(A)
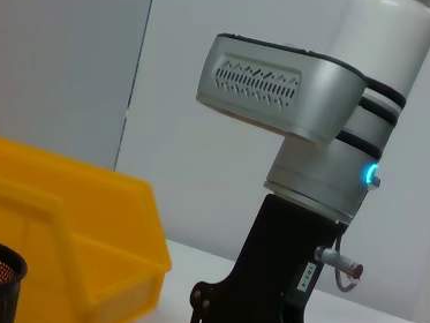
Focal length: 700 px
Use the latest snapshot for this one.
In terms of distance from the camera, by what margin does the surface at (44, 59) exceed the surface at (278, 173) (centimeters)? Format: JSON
{"result_cm": 28.5}
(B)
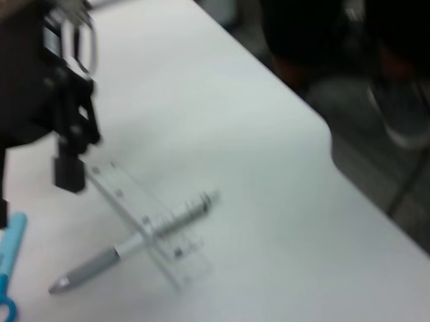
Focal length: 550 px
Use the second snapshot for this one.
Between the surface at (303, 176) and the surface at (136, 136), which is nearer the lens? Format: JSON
{"result": "surface at (303, 176)"}
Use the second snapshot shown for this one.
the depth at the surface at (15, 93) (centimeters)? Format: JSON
{"result_cm": 31.2}
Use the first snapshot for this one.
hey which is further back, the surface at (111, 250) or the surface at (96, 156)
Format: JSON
{"result": "surface at (96, 156)"}
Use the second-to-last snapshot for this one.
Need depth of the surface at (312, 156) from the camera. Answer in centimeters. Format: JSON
{"result_cm": 41.3}
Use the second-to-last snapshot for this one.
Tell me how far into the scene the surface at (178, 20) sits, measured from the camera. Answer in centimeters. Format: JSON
{"result_cm": 90.3}
